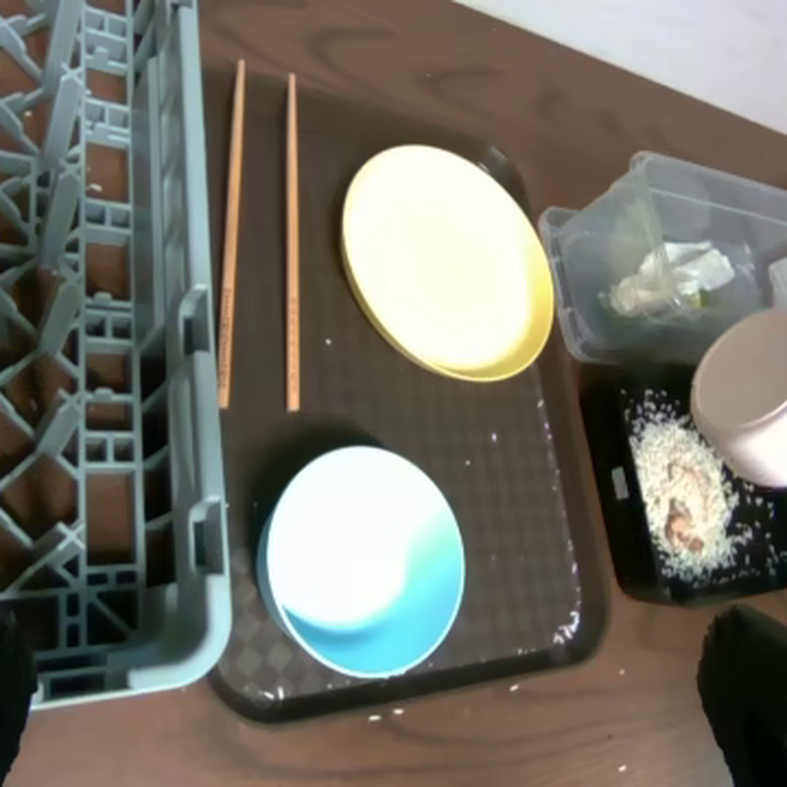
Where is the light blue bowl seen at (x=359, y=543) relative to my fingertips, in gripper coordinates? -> 0.001 m to the right / 0.192 m down / 0.268 m forward.
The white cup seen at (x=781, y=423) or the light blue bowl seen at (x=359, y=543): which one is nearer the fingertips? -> The light blue bowl.
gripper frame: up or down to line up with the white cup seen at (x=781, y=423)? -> Down.
